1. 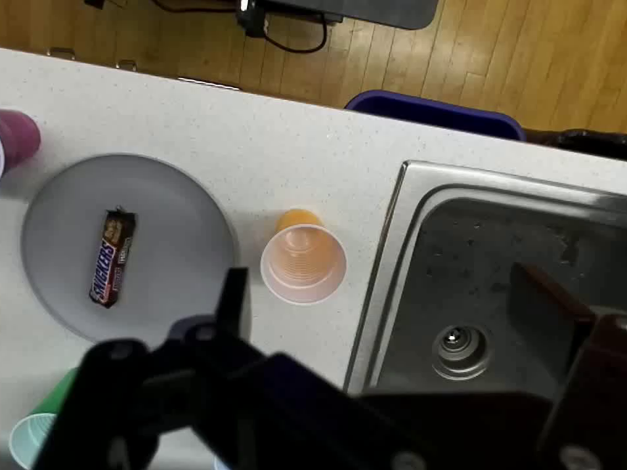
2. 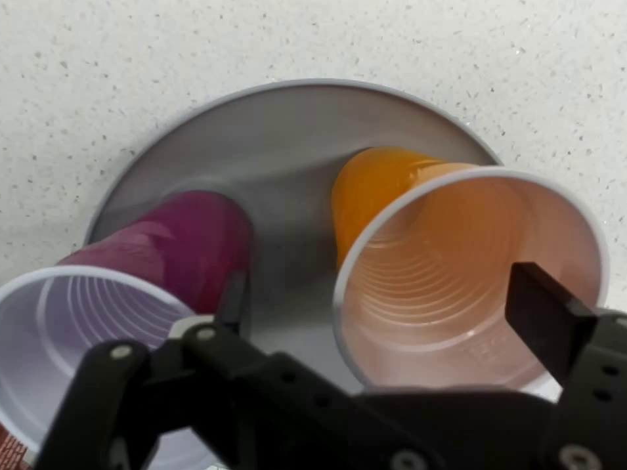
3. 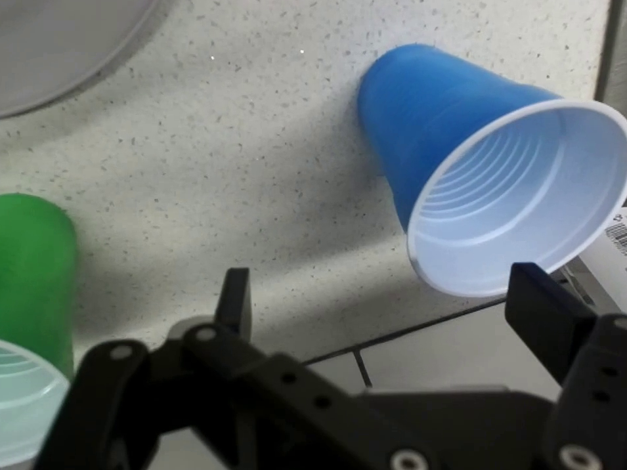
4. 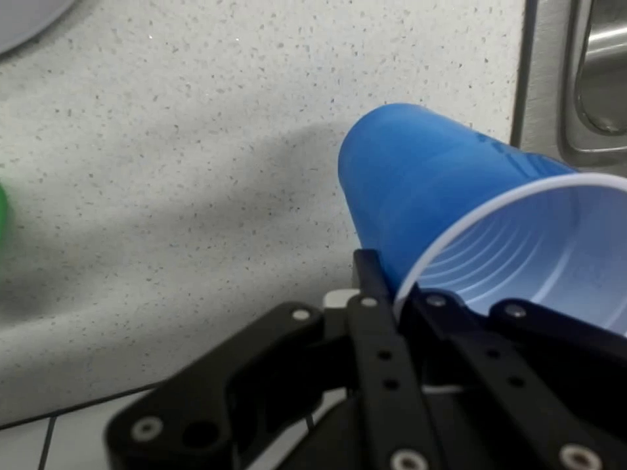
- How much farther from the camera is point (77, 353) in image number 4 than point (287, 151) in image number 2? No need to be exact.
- 0.11 metres
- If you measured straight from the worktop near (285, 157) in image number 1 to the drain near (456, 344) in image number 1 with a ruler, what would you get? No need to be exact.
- Approx. 0.37 metres
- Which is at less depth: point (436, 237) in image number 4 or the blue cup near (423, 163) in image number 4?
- Point (436, 237) in image number 4
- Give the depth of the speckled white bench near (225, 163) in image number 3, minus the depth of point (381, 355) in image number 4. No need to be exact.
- 0.18 metres
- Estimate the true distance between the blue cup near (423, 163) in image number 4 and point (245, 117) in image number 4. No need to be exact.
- Approx. 0.16 metres
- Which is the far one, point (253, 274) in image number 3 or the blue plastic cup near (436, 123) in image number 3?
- Point (253, 274) in image number 3
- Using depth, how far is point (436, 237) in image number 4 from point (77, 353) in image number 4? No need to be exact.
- Approx. 0.33 metres
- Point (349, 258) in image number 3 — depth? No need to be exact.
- Approx. 0.35 metres
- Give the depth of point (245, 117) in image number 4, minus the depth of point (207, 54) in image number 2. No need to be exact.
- 0.06 metres
